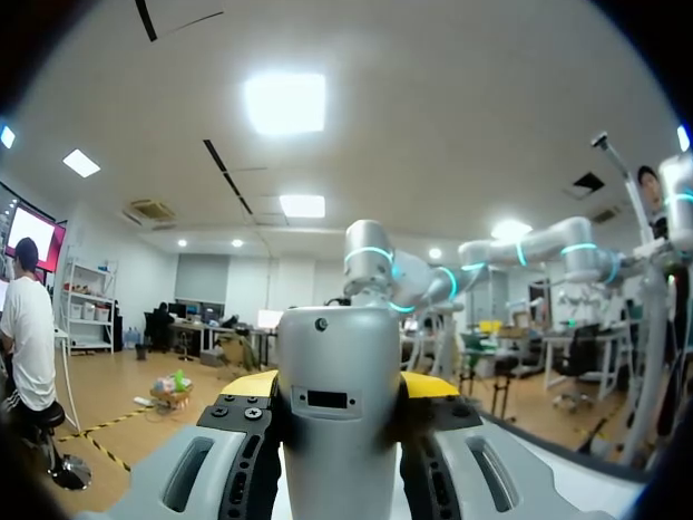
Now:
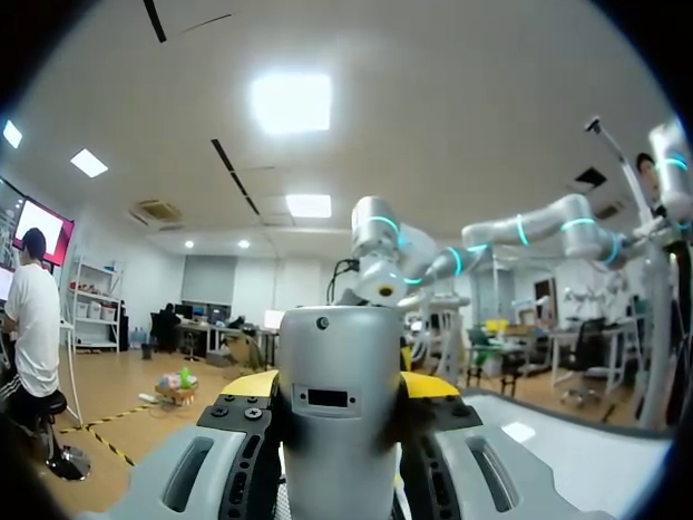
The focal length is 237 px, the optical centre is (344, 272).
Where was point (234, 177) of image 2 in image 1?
[227, 178]
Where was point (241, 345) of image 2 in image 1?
[234, 345]
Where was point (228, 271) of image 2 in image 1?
[222, 270]
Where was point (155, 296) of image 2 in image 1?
[148, 294]
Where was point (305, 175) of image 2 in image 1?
[299, 176]
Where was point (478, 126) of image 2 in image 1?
[476, 129]
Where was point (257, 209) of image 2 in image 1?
[250, 209]
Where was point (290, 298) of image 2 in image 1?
[283, 297]
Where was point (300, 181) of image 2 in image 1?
[293, 182]
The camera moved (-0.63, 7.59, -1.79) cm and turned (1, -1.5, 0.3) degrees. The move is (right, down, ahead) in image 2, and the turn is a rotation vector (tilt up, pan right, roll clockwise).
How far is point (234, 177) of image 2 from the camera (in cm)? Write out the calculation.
Same point in image 1: (227, 178)
Lens distortion: too large to triangulate
Estimated depth ≈ 252.9 cm
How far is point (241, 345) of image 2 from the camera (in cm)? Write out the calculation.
Same point in image 1: (234, 345)
Lens distortion: too large to triangulate
Estimated depth ≈ 316.3 cm
